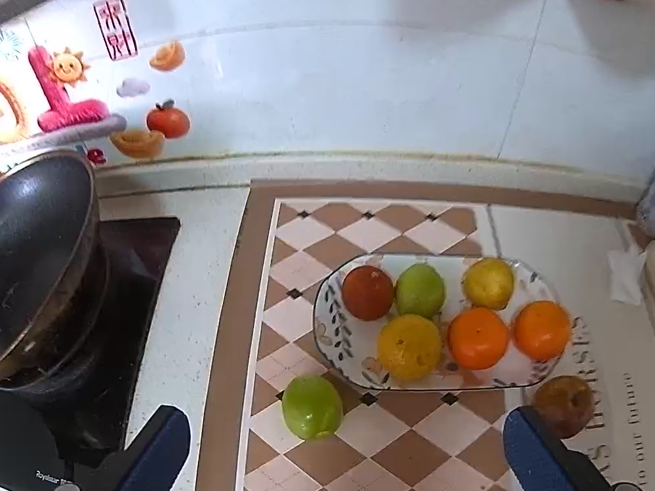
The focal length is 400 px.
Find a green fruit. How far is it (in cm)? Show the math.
Pixel: (313, 407)
Endpoints: (305, 375), (318, 438)
Span in pixels = √((318 − 305)² + (438 − 375)²) = 64 px
Real span ≈ 5.9 cm
Depth = focal length × real span ÷ span in pixels = 400 × 5.9 ÷ 64 = 36.9 cm
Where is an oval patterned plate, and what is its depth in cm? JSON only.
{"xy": [336, 337], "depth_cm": 41.3}
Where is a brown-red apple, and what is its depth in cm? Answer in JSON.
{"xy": [564, 404], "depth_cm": 33.1}
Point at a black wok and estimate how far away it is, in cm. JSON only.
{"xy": [8, 274], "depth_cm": 39.6}
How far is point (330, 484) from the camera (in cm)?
35.0
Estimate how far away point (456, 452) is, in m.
0.36
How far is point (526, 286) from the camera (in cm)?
43.9
